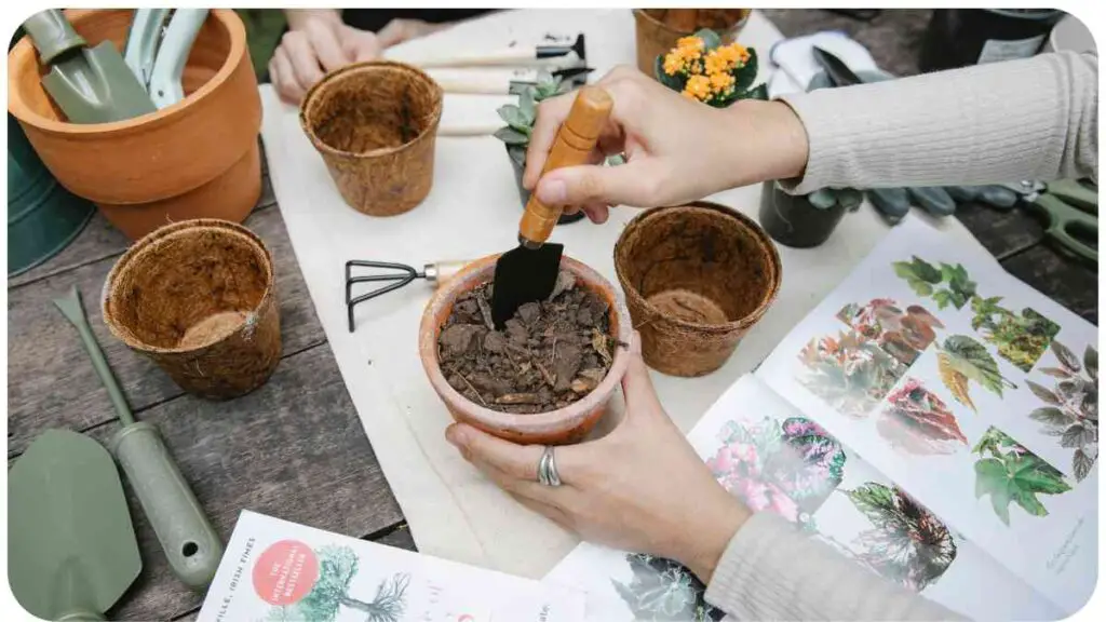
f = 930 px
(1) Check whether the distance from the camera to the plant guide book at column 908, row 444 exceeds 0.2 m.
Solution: yes
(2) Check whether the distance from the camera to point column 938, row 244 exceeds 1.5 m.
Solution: no
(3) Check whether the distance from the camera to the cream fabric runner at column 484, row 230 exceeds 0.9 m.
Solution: no
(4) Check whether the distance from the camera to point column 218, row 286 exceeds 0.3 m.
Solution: yes
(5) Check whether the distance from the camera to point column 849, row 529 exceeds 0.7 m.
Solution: no
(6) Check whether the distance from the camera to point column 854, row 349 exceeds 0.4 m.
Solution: yes
